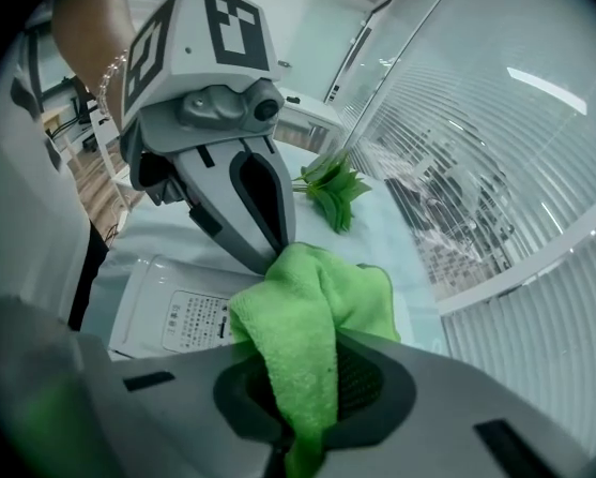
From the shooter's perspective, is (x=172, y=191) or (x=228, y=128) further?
(x=172, y=191)

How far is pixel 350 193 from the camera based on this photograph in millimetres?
272

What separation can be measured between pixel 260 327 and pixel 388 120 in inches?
38.09

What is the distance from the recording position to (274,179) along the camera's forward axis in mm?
128

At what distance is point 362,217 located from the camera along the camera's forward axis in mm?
361

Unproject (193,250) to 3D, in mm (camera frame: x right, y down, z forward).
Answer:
(-137, 13, 195)

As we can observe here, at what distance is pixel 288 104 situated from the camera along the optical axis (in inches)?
39.17

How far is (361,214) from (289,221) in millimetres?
280

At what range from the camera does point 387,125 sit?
2.108 feet

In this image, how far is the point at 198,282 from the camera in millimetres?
104

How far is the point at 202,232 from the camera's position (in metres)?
0.214

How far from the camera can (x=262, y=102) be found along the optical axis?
8.5cm

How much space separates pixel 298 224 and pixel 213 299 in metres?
0.201

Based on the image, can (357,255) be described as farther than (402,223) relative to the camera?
No

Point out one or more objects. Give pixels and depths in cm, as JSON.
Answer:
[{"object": "printed label", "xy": [176, 316], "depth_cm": 8.6}, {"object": "cloth", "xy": [304, 316], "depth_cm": 8.5}]

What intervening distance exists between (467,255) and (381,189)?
34.0 centimetres

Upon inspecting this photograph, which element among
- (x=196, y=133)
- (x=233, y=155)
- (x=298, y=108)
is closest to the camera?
(x=196, y=133)

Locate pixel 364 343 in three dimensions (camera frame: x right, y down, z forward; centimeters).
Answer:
(3.4, 5.5, 7.1)
